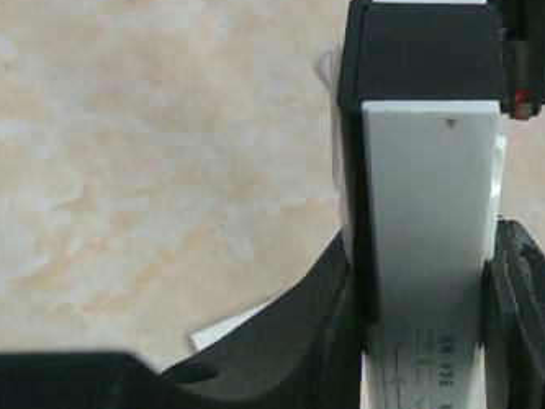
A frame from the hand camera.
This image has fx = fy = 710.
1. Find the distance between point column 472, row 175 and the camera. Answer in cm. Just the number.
9
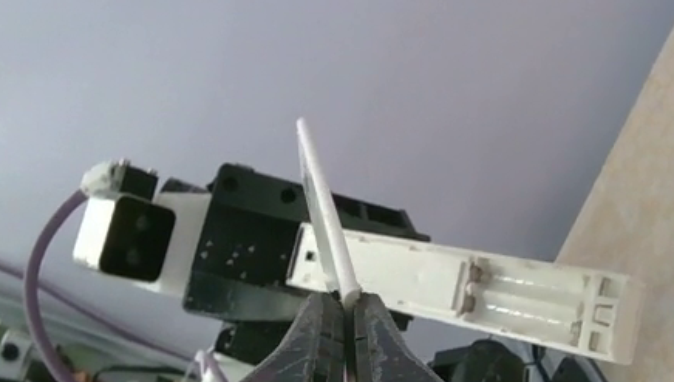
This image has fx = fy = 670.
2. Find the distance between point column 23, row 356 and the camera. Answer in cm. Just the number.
86
